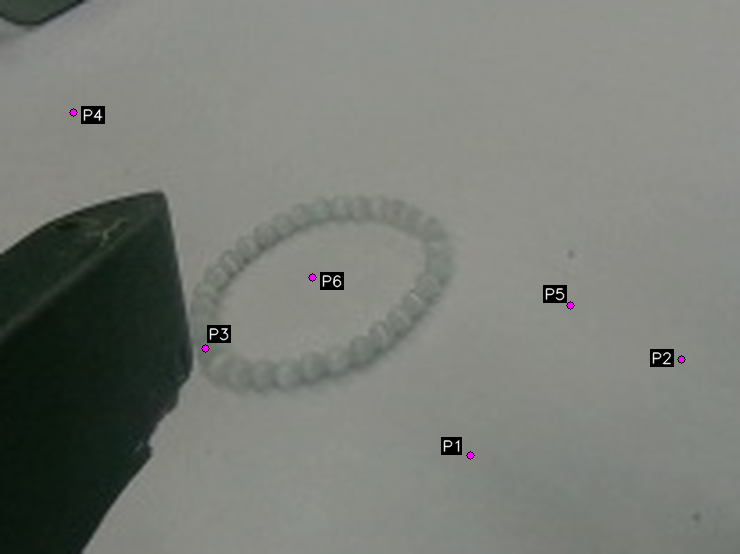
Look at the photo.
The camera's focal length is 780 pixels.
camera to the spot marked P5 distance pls 6.8 inches
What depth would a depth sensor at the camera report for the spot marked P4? 12.1 inches
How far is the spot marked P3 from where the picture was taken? 7.7 inches
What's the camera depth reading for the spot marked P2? 6.1 inches
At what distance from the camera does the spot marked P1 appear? 6.1 inches
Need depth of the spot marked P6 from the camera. 8.1 inches
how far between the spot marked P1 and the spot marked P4 8.8 inches
